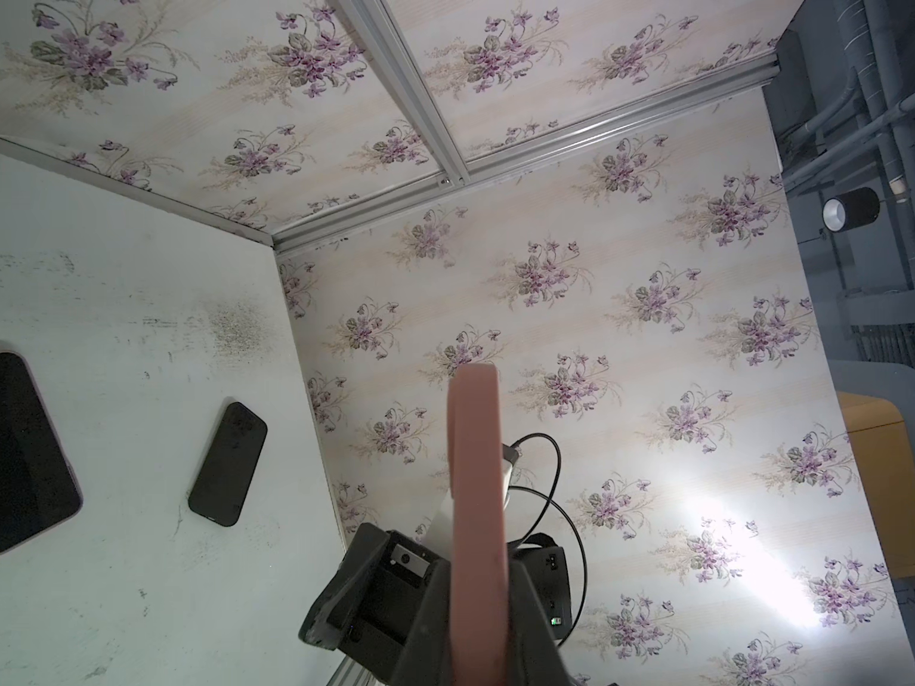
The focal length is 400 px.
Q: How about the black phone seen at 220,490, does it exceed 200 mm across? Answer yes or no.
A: No.
